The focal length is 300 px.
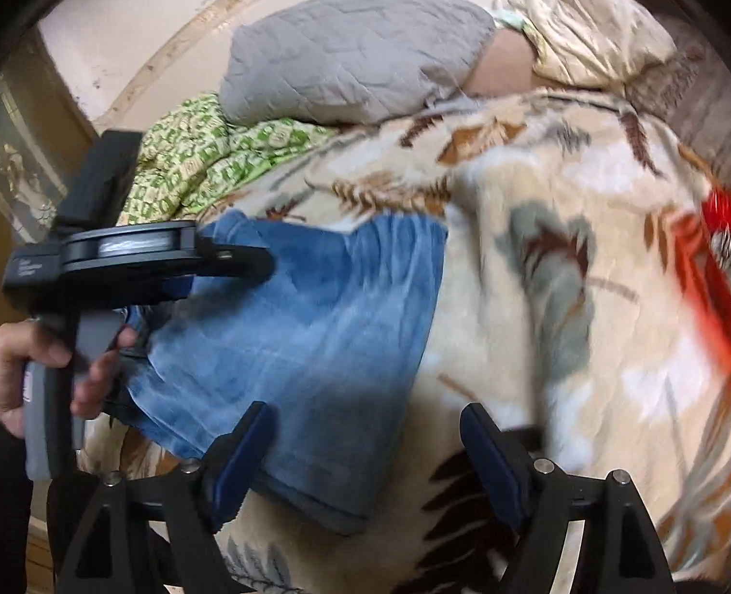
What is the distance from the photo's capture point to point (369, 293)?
0.545 ft

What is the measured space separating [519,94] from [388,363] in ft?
1.911

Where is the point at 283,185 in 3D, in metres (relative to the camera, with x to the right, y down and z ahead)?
(-0.121, -0.168, 0.413)

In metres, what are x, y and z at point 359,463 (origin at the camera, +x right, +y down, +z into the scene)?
(-0.002, 0.071, 0.113)

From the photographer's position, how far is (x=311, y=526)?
0.371ft

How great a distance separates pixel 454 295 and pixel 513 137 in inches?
10.14

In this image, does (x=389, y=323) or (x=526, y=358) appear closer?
(x=526, y=358)

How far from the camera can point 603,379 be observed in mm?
102

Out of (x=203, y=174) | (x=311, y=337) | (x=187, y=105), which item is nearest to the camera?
(x=311, y=337)

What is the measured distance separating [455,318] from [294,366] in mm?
91

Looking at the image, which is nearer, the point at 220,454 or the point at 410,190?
the point at 220,454

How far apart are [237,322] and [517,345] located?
0.156 metres

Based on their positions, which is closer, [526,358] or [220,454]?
[220,454]

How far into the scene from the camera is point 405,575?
0.086 meters

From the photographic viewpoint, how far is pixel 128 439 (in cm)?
19.0

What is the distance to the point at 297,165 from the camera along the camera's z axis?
45.6 centimetres

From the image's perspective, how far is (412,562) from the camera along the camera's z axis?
8.9 cm

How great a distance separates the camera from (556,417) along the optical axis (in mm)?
101

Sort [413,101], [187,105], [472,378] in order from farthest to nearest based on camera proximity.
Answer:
[187,105], [413,101], [472,378]

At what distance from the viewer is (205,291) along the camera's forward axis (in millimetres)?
185

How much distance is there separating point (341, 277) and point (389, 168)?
21.3 cm

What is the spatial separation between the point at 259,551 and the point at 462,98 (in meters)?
0.652

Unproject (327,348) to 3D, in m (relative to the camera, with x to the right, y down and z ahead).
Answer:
(-0.019, 0.026, 0.148)
